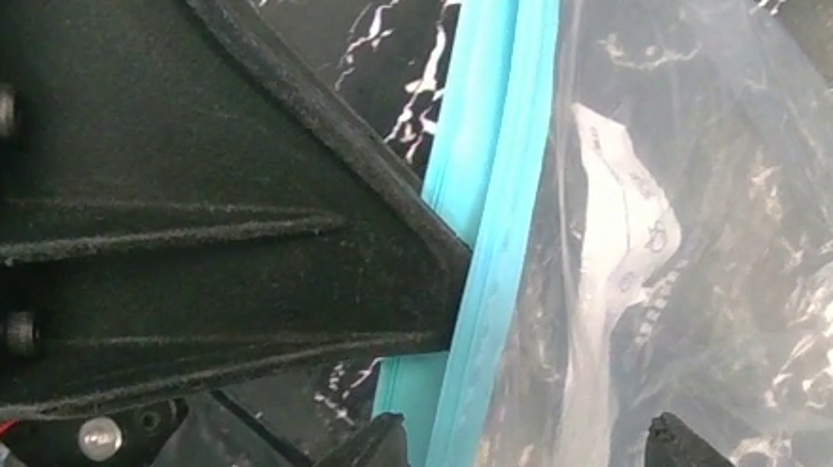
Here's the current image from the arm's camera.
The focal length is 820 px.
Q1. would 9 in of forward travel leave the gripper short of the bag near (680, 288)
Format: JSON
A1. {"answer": false}

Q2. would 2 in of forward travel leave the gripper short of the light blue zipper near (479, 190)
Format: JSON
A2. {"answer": false}

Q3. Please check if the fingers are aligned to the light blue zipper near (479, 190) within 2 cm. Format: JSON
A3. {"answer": false}

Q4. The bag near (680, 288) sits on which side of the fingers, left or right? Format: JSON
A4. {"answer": "right"}

